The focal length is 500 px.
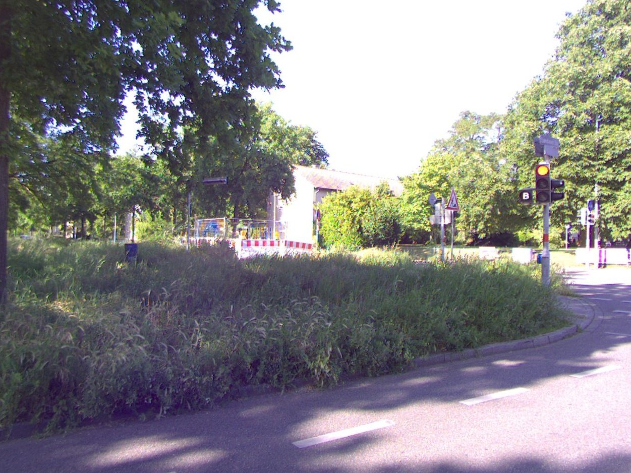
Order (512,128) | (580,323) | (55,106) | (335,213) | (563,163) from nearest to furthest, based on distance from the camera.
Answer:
(55,106) < (580,323) < (563,163) < (512,128) < (335,213)

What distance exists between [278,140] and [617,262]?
21.1 m

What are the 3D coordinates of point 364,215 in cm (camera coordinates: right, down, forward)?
(452, -193, 4841)

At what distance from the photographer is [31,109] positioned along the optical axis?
7.56 m

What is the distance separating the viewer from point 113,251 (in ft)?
55.6

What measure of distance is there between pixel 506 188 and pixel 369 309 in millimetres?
32497

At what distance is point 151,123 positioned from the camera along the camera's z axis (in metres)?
7.38

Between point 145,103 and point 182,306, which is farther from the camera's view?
point 145,103

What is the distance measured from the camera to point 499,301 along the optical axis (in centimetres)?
815

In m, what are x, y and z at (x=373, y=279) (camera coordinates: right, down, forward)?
(0.98, 0.72, 8.94)

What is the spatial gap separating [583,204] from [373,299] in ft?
85.4

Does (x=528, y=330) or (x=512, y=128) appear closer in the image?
(x=528, y=330)

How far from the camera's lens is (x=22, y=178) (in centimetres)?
3081

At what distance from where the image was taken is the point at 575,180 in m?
31.5

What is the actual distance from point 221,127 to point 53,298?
3.31 meters

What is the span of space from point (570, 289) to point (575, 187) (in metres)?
18.2

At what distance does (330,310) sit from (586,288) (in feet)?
39.9

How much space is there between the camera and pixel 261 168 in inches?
1308

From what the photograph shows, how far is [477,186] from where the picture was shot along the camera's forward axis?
33469 millimetres

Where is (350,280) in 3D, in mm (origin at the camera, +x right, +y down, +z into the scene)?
(590, 734, 8790)

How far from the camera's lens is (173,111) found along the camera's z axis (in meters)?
7.70

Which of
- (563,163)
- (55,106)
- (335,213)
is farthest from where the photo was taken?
(335,213)
